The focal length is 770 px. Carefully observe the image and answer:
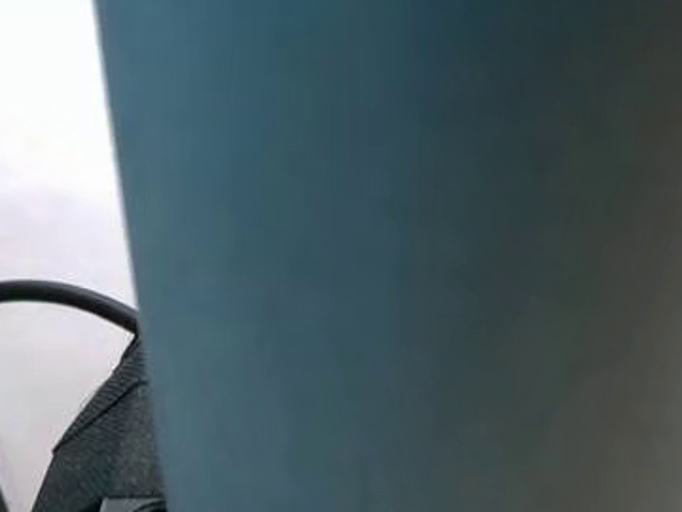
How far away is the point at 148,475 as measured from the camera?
0.227 feet

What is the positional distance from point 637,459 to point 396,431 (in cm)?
1.5

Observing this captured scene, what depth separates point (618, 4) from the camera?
3.7cm

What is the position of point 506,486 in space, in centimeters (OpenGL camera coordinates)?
(1.1, -1.5, -5.2)

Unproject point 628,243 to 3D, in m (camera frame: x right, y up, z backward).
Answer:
(0.016, 0.001, -0.043)

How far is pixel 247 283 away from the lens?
0.049m

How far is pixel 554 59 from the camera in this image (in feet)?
0.126

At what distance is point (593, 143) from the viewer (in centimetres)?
4.0

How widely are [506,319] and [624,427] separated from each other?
1.1cm

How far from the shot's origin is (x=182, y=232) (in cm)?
5.1

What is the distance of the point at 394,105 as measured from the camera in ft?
0.133

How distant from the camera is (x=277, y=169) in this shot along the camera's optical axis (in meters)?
0.044

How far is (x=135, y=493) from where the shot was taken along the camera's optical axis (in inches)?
2.67

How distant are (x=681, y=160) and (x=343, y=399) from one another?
0.082ft

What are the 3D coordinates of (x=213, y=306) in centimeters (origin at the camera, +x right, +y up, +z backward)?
(-0.9, -0.3, -5.2)

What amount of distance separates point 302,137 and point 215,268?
1.2 cm

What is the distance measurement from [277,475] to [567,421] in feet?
0.067

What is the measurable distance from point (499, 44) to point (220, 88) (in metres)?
0.016
